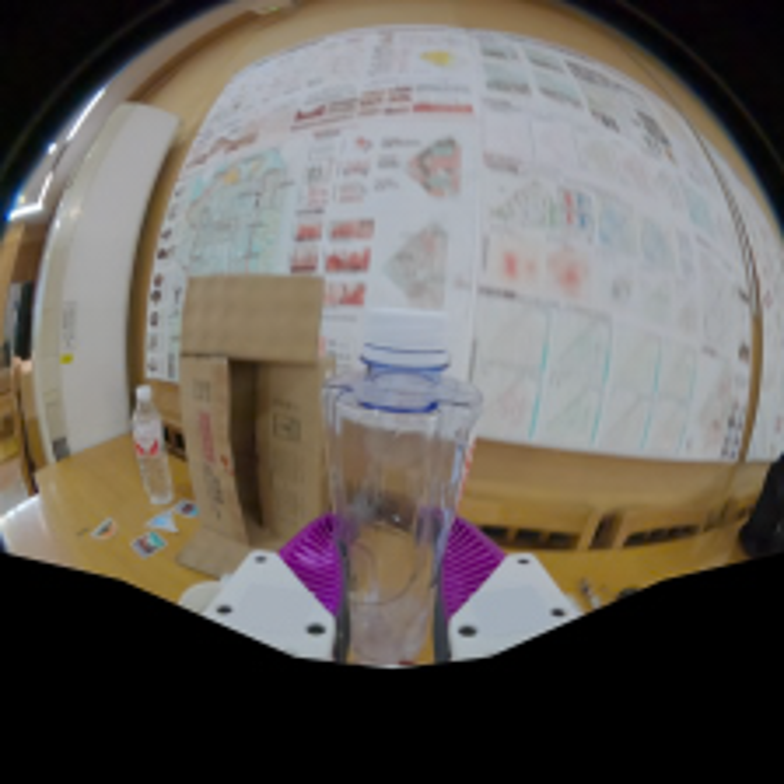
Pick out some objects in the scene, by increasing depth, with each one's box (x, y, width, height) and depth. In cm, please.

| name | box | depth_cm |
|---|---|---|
| small picture card | [147, 514, 31, 18] | 39.1 |
| clear plastic bottle | [133, 385, 39, 119] | 40.5 |
| brown cardboard box | [178, 276, 154, 302] | 40.7 |
| small picture card | [175, 500, 25, 18] | 45.2 |

